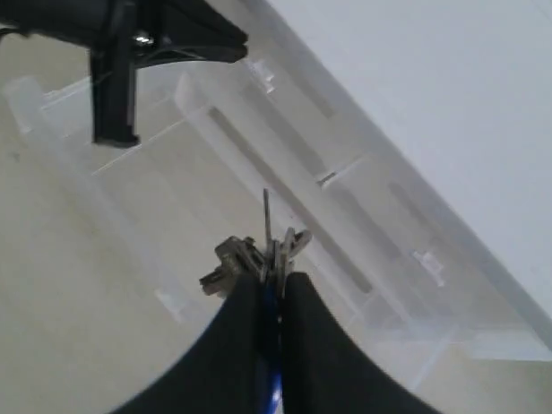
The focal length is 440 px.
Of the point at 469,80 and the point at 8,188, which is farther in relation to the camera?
the point at 8,188

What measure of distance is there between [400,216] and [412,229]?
1.3cm

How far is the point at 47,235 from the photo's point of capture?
0.394m

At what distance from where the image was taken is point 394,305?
0.491 metres

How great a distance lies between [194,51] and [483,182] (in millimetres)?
199

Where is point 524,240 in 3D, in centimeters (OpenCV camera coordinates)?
(15.1, 2.0, 27.2)

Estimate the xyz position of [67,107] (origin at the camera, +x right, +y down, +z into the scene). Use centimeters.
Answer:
(-20.5, -9.8, 43.5)

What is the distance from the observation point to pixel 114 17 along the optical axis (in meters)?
0.238

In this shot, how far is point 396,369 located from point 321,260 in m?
0.139

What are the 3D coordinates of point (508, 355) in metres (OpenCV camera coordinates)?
(0.169, 0.108, 0.330)

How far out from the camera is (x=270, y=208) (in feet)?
1.567

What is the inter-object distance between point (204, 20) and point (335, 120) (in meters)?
0.105

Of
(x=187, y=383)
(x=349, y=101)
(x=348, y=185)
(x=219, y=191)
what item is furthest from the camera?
(x=219, y=191)

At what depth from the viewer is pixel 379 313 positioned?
0.486 m

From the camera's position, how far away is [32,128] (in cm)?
41.7

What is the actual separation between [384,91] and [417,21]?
0.075 meters

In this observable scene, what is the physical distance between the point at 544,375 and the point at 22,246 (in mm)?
591

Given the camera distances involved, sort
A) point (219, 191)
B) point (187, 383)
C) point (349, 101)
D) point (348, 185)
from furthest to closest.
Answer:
1. point (219, 191)
2. point (348, 185)
3. point (349, 101)
4. point (187, 383)

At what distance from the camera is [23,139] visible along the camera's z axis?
0.411 metres

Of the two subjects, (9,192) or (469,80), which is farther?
(9,192)

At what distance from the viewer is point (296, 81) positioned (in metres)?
0.295

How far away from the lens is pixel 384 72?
0.915 feet

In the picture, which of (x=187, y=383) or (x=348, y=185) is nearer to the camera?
(x=187, y=383)
